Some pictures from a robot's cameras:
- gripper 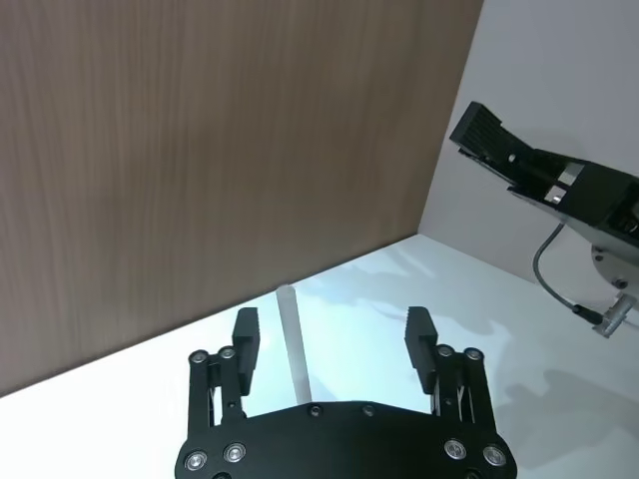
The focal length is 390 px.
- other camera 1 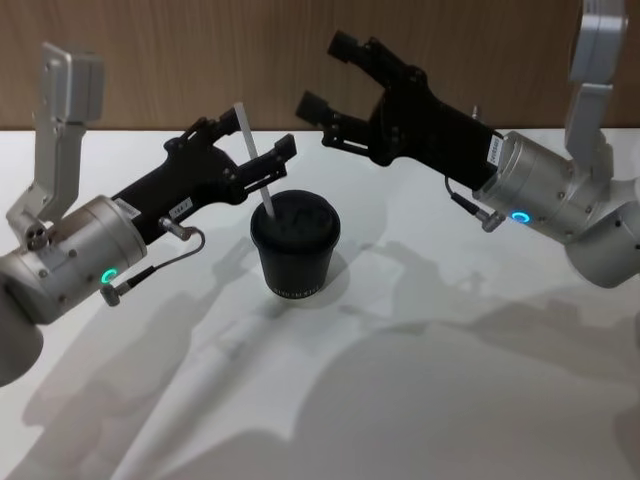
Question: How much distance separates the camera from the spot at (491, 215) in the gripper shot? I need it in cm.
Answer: about 73.0 cm

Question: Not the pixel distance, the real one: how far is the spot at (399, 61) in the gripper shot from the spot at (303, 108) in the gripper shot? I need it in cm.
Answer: about 19.1 cm

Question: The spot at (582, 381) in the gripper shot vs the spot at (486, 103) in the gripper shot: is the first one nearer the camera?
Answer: yes

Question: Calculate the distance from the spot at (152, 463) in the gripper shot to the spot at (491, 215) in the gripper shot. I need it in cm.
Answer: about 66.2 cm

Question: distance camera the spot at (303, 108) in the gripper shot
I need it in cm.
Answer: about 45.1 cm

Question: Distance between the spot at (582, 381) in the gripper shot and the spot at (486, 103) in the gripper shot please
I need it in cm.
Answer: about 46.5 cm

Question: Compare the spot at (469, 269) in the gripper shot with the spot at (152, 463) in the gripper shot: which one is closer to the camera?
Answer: the spot at (152, 463) in the gripper shot

